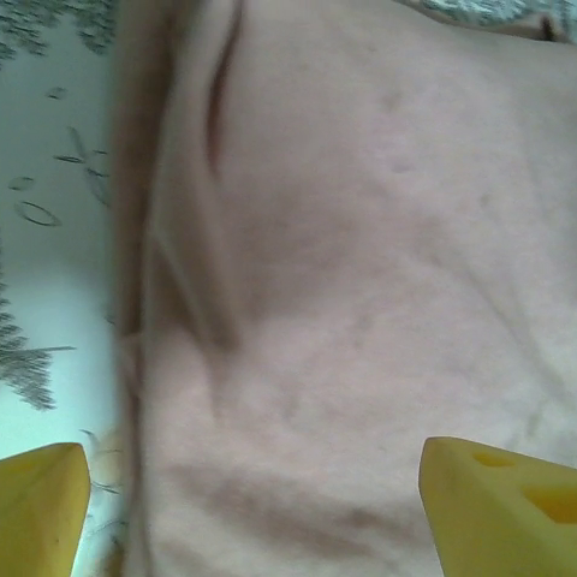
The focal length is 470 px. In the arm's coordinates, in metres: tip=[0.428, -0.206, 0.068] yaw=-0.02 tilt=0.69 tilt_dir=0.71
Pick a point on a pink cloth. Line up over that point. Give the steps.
Pink cloth: at (370, 198)
Where the gripper would land: (184, 418)
Offset right in the image ≈ 0.062 m
Offset up in the image ≈ 0.061 m
Image right, in the arm's axes = (cos(yaw), sin(yaw)) = (cos(-0.02), sin(-0.02)) = (1.000, -0.020)
Image up, in the arm's axes = (-sin(yaw), cos(yaw)) = (0.020, 1.000)
Move = offset right · image right + offset up · image up = 0.062 · (1.000, -0.020) + 0.061 · (0.020, 1.000) = (0.063, 0.060) m
New position = tip + move = (0.428, -0.206) + (0.063, 0.060) = (0.491, -0.146) m
Length of the move = √(0.063² + 0.060²) = 0.087 m
Lined up before moving (within 0.02 m)? 0.087 ≥ 0.02, so no
